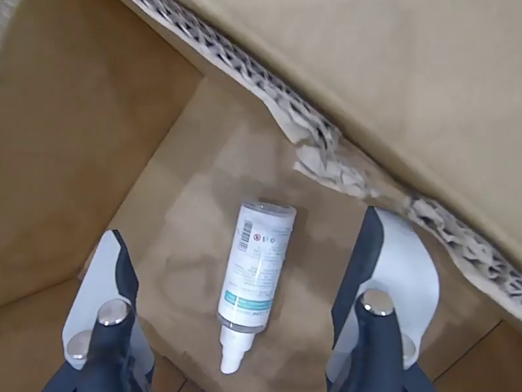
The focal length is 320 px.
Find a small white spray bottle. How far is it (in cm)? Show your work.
Location: (254, 274)
Edge pixels: (223, 282), (274, 294)
Apparent size = √((274 − 223)² + (294 − 282)²) = 52 px
Real size ≈ 3.8 cm
Depth = focal length × real size ÷ apparent size = 320 × 3.8 ÷ 52 = 23.4 cm
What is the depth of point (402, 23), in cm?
7.7
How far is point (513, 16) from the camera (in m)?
0.070
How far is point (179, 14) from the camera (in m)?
0.096
